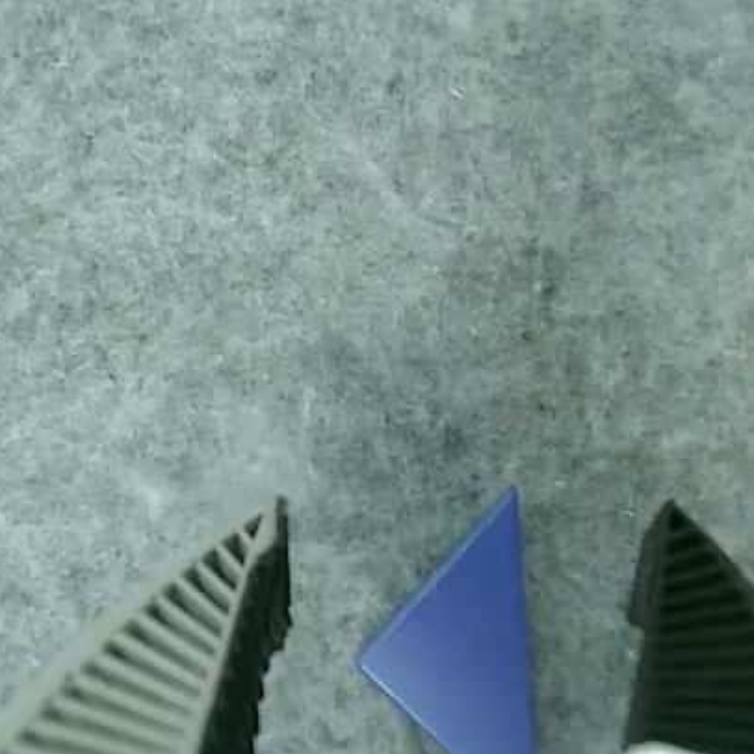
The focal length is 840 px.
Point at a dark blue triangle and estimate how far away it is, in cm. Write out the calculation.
Location: (448, 656)
Edges: (363, 671), (530, 662)
Apparent span = √((530 − 363)² + (671 − 662)²) = 167 px
True span ≈ 3.3 cm
Distance = focal length × true span / apparent span = 840 × 3.3 / 167 = 16.6 cm
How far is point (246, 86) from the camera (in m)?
0.187
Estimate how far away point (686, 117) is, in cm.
18.9
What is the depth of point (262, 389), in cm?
17.8
